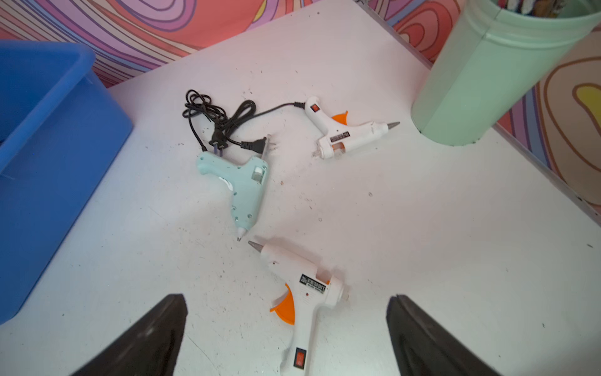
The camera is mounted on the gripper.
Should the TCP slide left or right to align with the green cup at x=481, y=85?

Right.

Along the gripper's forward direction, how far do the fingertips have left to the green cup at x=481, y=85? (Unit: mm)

Around 188 mm.

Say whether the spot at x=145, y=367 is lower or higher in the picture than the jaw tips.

Lower.

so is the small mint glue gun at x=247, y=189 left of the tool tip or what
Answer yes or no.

Yes.

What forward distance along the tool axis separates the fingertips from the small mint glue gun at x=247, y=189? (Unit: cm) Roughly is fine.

Around 20 cm.

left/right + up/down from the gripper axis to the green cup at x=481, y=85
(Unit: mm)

Right 205 mm and up 79 mm.

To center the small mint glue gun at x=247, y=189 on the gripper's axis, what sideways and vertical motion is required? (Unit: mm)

Left 64 mm and down 47 mm.

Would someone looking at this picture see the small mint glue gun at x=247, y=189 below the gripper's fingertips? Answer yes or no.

No.

